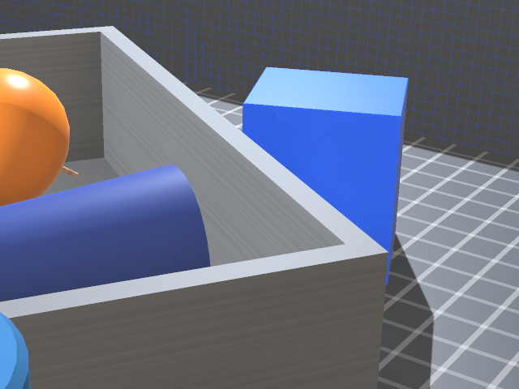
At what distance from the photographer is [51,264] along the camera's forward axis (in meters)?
0.370

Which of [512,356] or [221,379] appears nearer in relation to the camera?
[221,379]

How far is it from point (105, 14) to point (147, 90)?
17.43 inches

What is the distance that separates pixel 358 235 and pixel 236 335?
5.3 centimetres

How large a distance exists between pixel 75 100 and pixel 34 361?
303 millimetres

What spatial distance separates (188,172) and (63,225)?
10.0 cm

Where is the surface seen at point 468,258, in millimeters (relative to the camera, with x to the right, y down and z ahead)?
(97, 30, 498)

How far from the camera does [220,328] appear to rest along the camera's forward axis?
31.5 centimetres

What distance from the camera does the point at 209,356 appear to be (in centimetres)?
31.7

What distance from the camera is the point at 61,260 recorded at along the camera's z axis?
14.60 inches

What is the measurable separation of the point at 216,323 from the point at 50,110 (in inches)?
7.09

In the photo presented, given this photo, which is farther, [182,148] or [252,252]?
[182,148]

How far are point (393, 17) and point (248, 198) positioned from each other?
40.2 cm

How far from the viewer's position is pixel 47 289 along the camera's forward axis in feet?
1.212

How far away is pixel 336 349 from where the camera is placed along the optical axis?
336 millimetres

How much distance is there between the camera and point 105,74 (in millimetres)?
573

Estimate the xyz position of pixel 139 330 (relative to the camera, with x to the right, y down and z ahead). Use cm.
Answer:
(-3.4, 3.9, 30.3)

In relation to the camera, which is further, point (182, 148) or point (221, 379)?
point (182, 148)

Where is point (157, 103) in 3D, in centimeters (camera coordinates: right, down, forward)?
(-4.7, -4.2, 49.3)

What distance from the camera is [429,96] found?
775 mm

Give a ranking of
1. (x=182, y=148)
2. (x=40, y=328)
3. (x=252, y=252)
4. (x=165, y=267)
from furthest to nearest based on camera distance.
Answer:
(x=182, y=148) → (x=252, y=252) → (x=165, y=267) → (x=40, y=328)

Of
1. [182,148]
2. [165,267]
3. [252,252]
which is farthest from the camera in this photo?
[182,148]

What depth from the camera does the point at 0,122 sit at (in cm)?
44.3
